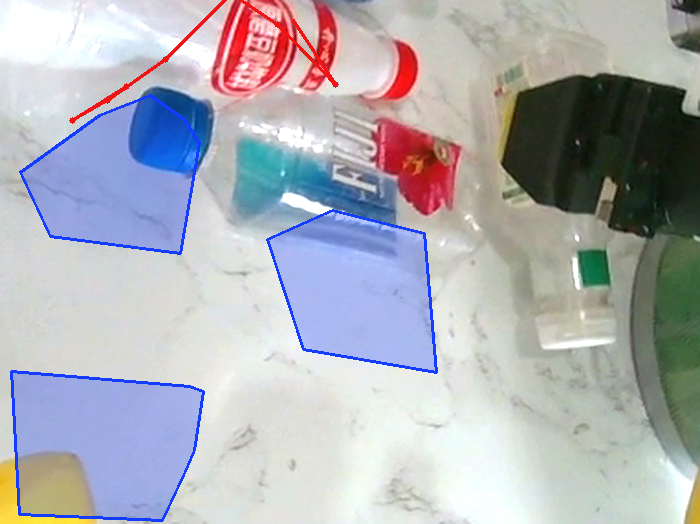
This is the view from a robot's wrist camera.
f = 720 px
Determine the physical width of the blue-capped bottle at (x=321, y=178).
approx. 6.0 centimeters

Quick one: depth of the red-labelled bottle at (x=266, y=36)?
approx. 28.1 centimeters

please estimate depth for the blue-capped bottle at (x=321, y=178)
approx. 28.5 centimeters

